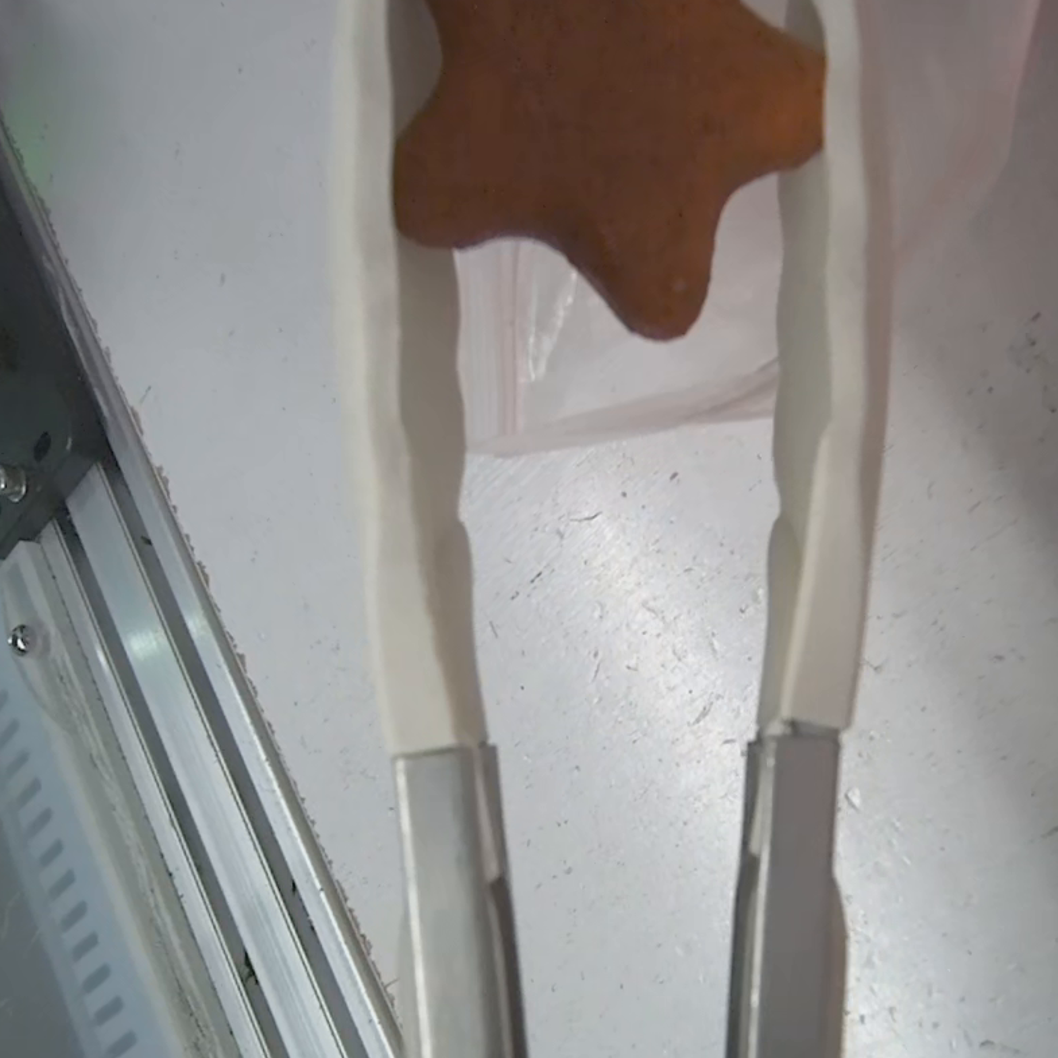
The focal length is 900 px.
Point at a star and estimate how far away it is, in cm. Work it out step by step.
Pixel: (616, 100)
Edge pixels: (439, 77), (822, 87)
Apparent size = √((822 − 439)² + (87 − 77)²) = 383 px
Real size ≈ 3.7 cm
Depth = focal length × real size ÷ apparent size = 900 × 3.7 ÷ 383 = 8.7 cm
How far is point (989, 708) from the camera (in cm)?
16.5
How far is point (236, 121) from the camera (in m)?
0.251
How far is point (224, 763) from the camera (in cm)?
25.7
